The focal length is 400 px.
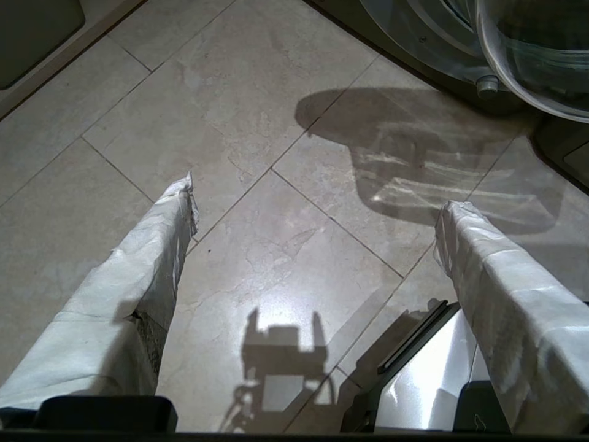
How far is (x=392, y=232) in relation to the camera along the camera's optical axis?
80.3 centimetres

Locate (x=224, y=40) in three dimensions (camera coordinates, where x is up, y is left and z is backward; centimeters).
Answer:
(40.9, 16.0, -90.5)

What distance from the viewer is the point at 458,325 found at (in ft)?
1.649

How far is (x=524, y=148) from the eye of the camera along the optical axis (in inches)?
34.05

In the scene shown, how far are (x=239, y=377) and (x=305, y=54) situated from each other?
69.4 cm

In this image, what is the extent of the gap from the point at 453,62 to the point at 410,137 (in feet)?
1.232

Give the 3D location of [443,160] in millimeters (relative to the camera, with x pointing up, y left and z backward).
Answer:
(127, -310, -850)

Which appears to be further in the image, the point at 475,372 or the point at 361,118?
the point at 361,118

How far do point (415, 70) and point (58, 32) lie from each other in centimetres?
76.0

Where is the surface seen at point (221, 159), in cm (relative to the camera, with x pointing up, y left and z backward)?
(12.8, 15.4, -82.8)

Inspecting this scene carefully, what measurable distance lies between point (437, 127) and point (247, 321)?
56.8 cm

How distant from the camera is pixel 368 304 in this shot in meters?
0.763

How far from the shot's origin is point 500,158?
0.857 m

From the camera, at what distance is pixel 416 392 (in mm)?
485

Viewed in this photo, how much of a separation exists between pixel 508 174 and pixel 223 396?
72.0cm

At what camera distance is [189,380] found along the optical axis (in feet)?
2.330

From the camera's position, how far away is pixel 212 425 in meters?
0.692

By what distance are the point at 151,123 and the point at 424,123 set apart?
584 millimetres

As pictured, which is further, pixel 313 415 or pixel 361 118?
pixel 361 118

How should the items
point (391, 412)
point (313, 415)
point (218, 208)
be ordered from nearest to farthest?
point (391, 412)
point (313, 415)
point (218, 208)

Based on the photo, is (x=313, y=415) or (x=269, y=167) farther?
(x=269, y=167)

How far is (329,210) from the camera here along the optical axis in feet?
2.656

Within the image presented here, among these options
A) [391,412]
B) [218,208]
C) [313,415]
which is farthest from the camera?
[218,208]
